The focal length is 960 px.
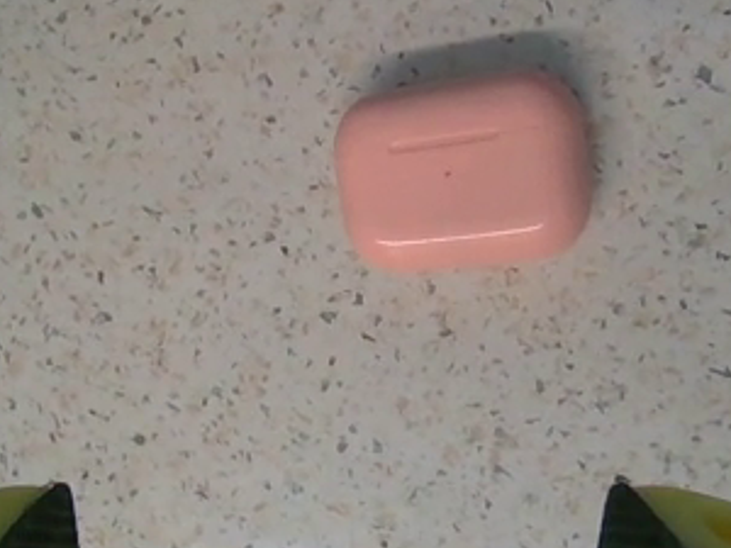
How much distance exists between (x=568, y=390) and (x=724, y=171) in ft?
0.21

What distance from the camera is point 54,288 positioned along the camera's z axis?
0.929 ft

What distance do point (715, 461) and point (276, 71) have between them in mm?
144

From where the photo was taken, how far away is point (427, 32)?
23.7cm

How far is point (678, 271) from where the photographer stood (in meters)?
0.23

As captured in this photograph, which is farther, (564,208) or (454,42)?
(454,42)

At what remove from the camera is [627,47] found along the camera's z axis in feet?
0.73

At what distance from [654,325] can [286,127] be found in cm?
10.5

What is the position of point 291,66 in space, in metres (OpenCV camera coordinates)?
(-0.020, -0.055, 0.250)

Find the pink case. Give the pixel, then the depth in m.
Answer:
[466,171], 0.217 m

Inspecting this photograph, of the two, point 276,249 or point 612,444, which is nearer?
point 612,444

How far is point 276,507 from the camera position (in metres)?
0.27

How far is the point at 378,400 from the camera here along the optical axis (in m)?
0.25

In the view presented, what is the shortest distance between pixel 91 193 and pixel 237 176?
0.05 metres

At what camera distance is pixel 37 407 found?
0.29 meters

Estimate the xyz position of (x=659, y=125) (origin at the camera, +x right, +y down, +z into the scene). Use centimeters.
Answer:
(6.8, -3.5, 22.2)

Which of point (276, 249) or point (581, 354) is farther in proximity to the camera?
point (276, 249)

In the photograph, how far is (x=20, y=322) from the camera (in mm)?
289
